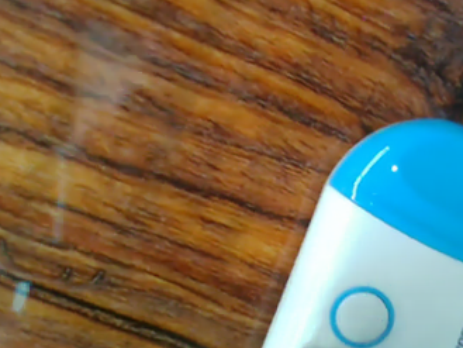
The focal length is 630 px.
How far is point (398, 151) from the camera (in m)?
0.258
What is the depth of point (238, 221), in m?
0.271
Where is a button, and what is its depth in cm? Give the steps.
Pixel: (360, 317)
Endpoints: (331, 317), (393, 317)
Span in the image = 393 − 331 = 62 px
Actual span ≈ 2.5 cm
Distance = focal length × actual span ÷ span in the image = 630 × 2.5 ÷ 62 = 25.4 cm
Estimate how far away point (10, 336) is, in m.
0.258
